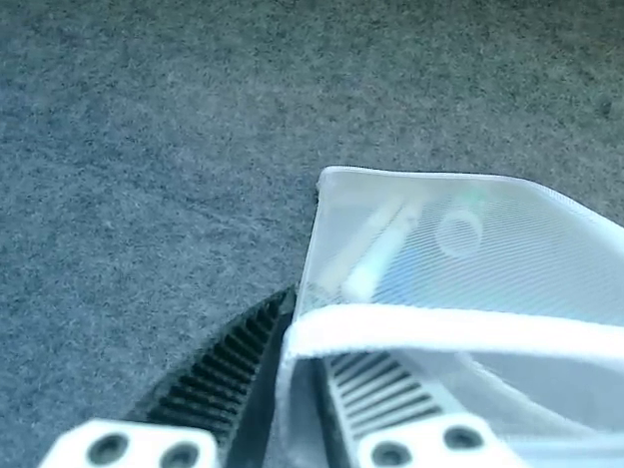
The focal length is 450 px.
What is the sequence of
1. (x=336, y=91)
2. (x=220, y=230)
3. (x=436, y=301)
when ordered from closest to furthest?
(x=436, y=301) → (x=220, y=230) → (x=336, y=91)

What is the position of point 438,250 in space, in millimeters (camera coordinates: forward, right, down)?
(269, 76, 10)

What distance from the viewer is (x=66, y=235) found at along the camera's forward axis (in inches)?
11.00

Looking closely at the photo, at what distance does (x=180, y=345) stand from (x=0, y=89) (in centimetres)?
21.7

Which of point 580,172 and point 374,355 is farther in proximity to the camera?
point 580,172

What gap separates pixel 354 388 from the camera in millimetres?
92

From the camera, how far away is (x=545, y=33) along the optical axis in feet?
1.072

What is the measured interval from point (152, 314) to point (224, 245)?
58 millimetres

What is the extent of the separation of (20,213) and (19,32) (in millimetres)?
137

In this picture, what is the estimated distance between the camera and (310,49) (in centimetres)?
31.9

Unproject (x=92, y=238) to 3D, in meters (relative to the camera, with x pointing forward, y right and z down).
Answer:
(0.279, -0.136, 0.003)

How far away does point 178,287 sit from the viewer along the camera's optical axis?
0.271m

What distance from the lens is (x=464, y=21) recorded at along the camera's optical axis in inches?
12.91

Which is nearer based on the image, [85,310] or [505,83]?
[85,310]

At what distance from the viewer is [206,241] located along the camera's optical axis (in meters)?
0.280

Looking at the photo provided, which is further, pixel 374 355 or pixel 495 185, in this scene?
pixel 495 185

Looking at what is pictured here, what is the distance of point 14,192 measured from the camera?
11.28 inches

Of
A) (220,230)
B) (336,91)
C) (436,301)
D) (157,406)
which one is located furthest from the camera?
(336,91)

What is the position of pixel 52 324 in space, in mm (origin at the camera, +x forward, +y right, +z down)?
(265, -152, 53)

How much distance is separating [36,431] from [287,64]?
0.895 feet

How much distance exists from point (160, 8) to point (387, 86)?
0.174m

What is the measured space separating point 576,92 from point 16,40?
39.4 cm

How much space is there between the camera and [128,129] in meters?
0.300
